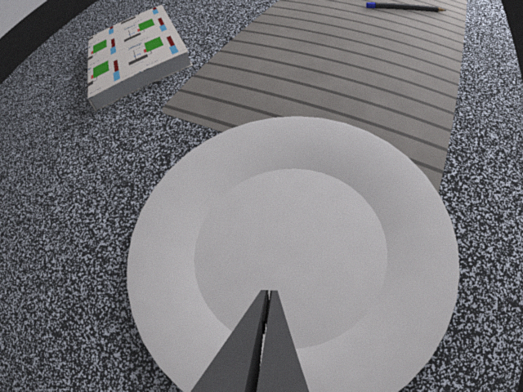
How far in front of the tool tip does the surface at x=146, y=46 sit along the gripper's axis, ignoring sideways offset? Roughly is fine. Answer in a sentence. Counting only the direction the gripper points, the surface at x=146, y=46 is ahead of the jaw tips by 28 centimeters.
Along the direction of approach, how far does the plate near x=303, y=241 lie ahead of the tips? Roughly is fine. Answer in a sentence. The approach-axis offset between the TCP and the plate near x=303, y=241 is 10 centimeters.
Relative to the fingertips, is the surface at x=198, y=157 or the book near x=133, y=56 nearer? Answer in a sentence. Of the two candidates, the surface at x=198, y=157 and the book near x=133, y=56, the one nearest the TCP is the surface at x=198, y=157.
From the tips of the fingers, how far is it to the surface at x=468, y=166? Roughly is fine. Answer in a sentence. Distance from the claw tips to the surface at x=468, y=166 is estimated at 24 centimeters.
